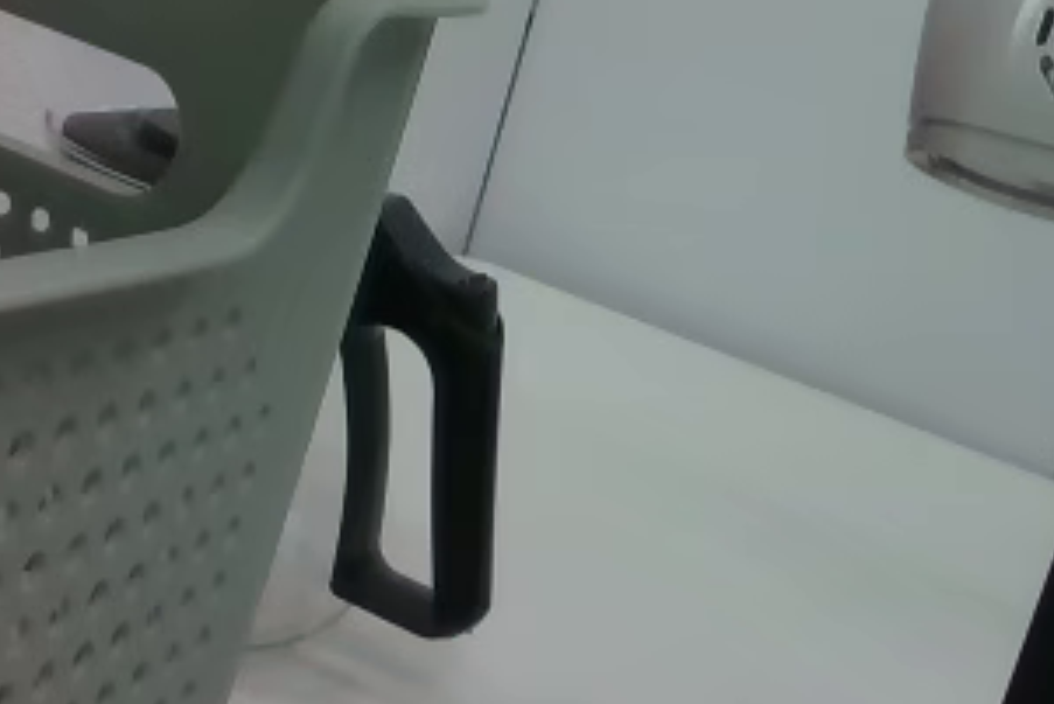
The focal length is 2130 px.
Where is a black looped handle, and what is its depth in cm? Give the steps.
Location: (418, 292)
Edge pixels: (408, 628), (427, 229)
Size in the image = √((427 − 408)² + (628 − 229)²) = 399 px
True size ≈ 9.9 cm
Depth = focal length × true size / size in the image = 2130 × 9.9 / 399 = 52.8 cm
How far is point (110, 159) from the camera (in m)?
0.491
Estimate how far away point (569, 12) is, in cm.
96.5
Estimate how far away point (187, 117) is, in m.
0.409
